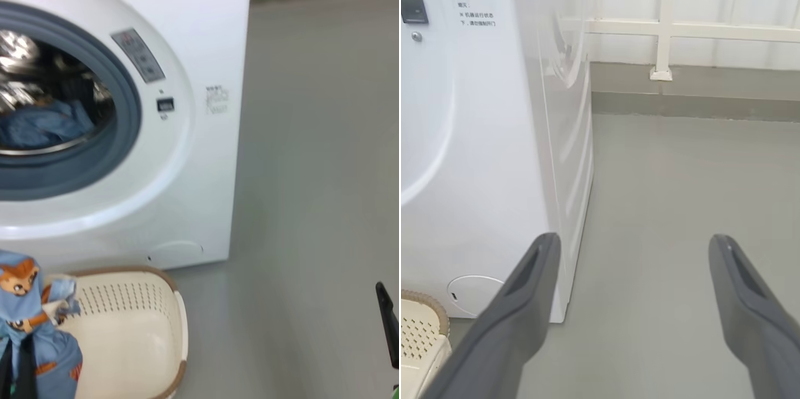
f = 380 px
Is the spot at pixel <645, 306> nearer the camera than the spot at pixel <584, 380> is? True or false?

False.

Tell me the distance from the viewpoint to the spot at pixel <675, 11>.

1020 mm.

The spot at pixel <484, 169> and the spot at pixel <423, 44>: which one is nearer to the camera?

The spot at pixel <423, 44>.

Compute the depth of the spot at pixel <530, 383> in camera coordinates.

503 mm.

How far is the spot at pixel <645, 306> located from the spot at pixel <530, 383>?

194 mm.

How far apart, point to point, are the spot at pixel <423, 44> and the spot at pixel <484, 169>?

125 mm.

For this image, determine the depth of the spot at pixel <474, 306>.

538 mm.

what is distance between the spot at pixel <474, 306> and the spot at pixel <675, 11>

916 mm.

